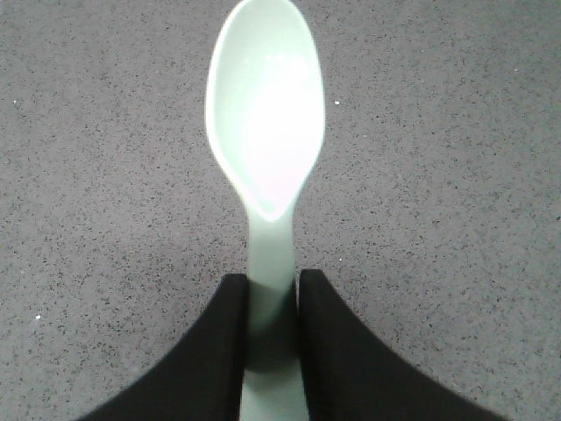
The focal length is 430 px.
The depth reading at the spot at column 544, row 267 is 432 mm.
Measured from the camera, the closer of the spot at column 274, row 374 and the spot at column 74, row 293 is the spot at column 274, row 374.
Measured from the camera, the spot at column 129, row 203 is 440 mm away.
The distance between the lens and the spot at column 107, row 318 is 394 mm.
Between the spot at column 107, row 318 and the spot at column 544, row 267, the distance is 420 mm.
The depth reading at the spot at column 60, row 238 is 423 mm.
